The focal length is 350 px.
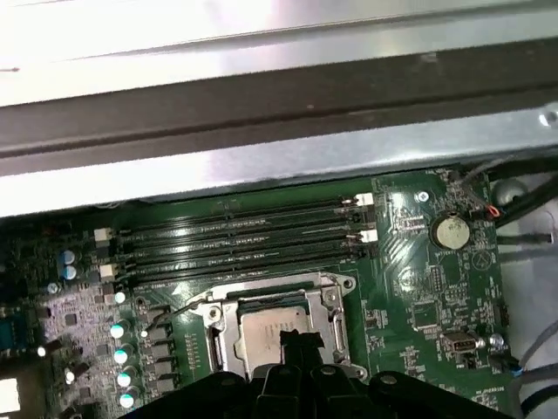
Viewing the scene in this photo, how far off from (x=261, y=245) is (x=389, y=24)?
167 millimetres

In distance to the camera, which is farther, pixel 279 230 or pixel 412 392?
pixel 279 230

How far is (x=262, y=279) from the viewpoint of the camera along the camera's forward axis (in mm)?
208

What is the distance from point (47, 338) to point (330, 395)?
193mm

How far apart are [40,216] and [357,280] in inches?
7.58

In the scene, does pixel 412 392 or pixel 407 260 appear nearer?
pixel 412 392

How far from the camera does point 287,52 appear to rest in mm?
226

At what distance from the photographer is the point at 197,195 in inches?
8.12

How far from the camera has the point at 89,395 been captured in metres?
0.21

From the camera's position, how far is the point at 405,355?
211 millimetres

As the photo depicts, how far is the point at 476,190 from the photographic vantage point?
0.21 meters

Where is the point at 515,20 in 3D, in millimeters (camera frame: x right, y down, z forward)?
(153, -125, 220)

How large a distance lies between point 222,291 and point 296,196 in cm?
7.2

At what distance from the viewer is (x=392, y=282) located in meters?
0.21

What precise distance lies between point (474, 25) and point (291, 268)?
0.647 ft

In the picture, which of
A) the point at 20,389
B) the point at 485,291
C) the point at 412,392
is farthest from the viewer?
the point at 485,291

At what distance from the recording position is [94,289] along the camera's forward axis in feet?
0.68

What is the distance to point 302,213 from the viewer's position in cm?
20.7

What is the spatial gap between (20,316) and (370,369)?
0.701ft

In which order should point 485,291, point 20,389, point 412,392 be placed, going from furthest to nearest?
point 485,291
point 20,389
point 412,392

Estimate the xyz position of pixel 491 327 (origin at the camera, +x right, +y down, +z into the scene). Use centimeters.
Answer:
(13.2, 7.1, 21.3)

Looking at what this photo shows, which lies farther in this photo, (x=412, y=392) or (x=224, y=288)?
(x=224, y=288)

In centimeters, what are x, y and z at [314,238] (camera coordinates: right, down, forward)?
(2.1, 1.5, 20.7)
